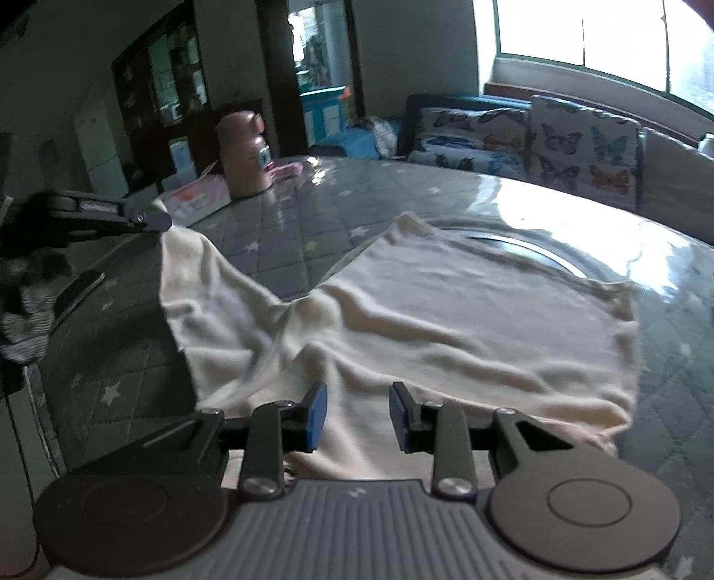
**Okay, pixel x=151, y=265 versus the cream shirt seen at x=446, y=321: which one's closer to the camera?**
cream shirt seen at x=446, y=321

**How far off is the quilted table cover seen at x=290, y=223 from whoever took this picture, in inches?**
17.3

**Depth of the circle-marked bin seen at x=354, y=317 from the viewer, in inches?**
No circle-marked bin visible.

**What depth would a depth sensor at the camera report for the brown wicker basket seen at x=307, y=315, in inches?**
Brown wicker basket not found.

